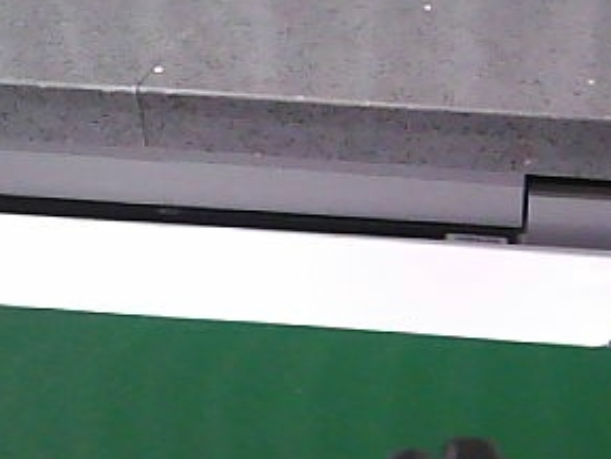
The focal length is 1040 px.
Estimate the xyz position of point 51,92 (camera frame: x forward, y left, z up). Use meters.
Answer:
(0.627, 0.144, 0.079)

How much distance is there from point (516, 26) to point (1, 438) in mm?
435

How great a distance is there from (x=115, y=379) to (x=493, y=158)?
0.863ft

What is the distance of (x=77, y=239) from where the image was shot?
66.0cm

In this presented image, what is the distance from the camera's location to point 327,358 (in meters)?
0.439

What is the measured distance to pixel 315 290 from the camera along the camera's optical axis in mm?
601

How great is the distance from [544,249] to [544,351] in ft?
0.660

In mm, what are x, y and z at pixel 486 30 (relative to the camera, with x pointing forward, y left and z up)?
(685, -120, 132)

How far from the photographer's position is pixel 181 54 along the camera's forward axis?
66.1cm

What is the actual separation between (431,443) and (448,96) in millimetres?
263

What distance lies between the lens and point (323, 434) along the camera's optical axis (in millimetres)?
401

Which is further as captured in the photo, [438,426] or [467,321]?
[467,321]

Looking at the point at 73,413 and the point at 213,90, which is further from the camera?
the point at 213,90

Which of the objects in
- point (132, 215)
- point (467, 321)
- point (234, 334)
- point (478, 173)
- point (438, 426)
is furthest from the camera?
point (132, 215)

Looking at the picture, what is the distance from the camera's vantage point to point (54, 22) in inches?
28.01

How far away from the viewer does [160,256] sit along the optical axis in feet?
2.098

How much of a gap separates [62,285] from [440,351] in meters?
0.268

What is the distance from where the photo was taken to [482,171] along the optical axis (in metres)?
0.606

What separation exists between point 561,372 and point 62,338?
21.1 cm

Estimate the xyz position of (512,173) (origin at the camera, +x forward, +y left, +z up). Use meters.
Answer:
(0.605, -0.121, 0.033)

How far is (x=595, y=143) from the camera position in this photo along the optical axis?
0.577m

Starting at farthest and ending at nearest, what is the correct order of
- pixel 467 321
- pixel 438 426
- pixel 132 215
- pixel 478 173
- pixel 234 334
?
pixel 132 215 → pixel 478 173 → pixel 467 321 → pixel 234 334 → pixel 438 426
